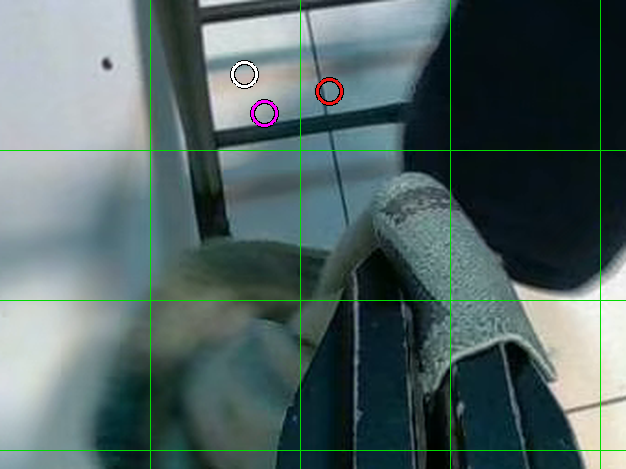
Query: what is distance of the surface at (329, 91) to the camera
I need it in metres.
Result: 0.726 m
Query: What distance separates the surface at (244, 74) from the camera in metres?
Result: 0.721 m
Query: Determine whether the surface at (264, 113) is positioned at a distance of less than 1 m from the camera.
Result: yes
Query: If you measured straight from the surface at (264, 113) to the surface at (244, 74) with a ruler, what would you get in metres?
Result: 0.044 m
